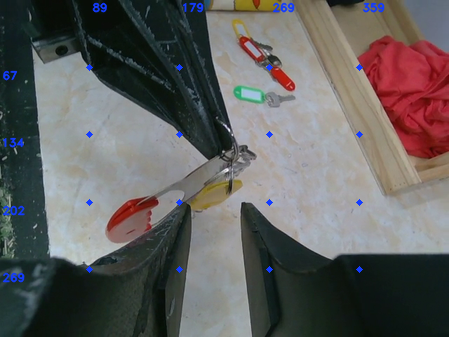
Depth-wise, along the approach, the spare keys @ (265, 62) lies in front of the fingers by 32.3 centimeters.
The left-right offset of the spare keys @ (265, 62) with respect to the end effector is 6.9 centimeters to the right.
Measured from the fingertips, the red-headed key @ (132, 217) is 4.4 centimeters away.
